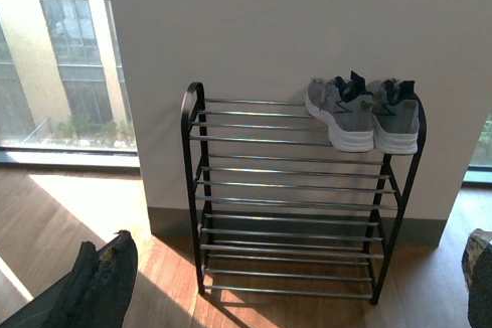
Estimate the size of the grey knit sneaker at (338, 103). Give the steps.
Actual size ~ 14.8 cm
Edges: (338, 77), (340, 150)
Apparent size = sqrt((340 - 338)**2 + (150 - 77)**2) = 73 px
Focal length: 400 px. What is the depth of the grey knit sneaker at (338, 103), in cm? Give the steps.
Depth = focal length * actual size / apparent size = 400 * 14.8 / 73 = 81.1 cm
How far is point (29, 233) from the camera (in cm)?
125.7
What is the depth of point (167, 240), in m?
1.222
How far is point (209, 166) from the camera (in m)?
1.020
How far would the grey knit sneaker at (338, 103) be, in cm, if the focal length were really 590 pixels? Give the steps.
Depth = focal length * actual size / apparent size = 590 * 14.8 / 73 = 119.6 cm
